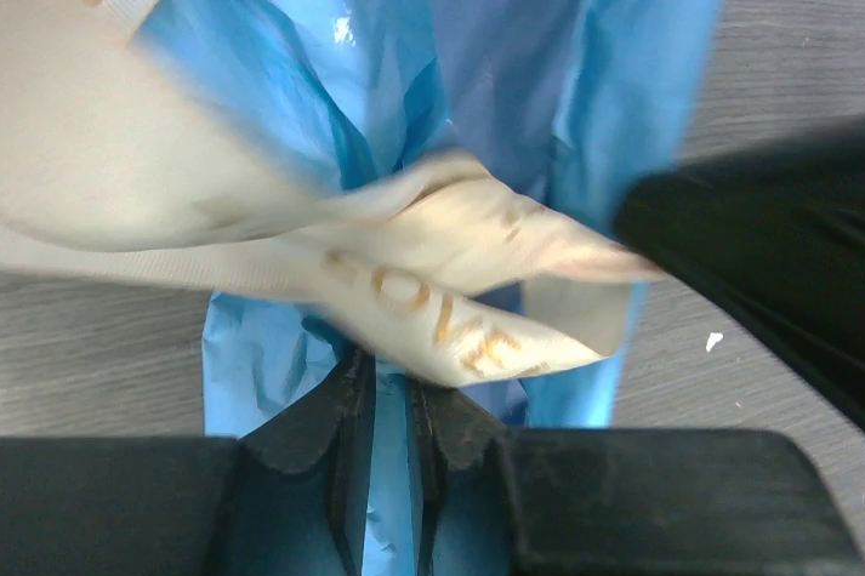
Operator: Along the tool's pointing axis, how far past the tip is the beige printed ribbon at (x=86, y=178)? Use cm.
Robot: 1.8 cm
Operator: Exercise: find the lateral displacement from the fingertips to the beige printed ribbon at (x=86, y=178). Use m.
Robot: left 0.071 m
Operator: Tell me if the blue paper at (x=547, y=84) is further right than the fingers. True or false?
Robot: true
